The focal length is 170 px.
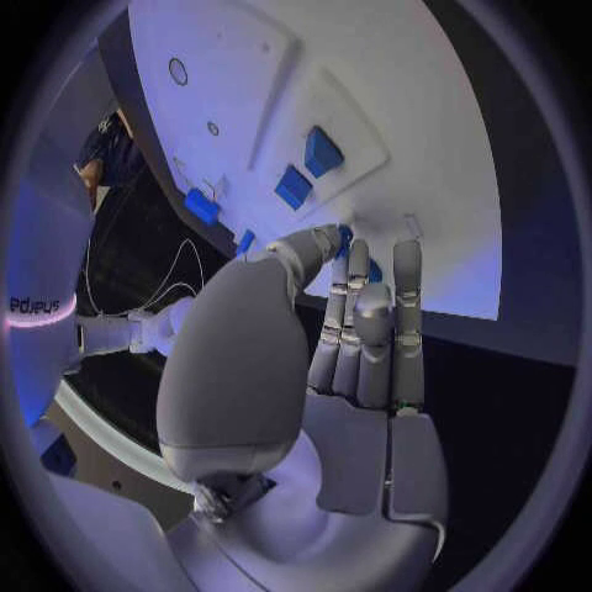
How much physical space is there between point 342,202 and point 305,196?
0.03m

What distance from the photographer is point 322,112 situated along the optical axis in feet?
0.22

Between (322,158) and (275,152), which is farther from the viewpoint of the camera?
(275,152)

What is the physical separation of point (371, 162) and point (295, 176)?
0.05m

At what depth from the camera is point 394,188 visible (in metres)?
0.09

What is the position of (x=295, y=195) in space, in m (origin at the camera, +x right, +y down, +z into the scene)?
(-0.002, -0.056, 0.108)

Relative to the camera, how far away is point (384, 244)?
0.13m

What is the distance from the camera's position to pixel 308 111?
0.07 m

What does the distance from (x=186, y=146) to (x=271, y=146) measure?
0.12 meters

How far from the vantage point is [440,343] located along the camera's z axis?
8.50 inches

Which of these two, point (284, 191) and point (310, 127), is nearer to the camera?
point (310, 127)

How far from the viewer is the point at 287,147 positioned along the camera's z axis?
0.10 meters

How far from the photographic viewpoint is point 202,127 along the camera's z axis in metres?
0.10

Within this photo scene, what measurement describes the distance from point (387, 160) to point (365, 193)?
0.093ft

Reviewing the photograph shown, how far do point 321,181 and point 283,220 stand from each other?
0.08 metres

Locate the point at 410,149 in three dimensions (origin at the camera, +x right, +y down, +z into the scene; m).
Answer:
(0.058, -0.061, 0.062)

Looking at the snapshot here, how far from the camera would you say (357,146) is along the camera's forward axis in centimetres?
7.3

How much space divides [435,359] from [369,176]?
269 mm

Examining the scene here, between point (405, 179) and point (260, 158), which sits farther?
point (260, 158)

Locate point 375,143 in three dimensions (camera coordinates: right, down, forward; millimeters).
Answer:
(40, -63, 67)

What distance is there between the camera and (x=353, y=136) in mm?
70
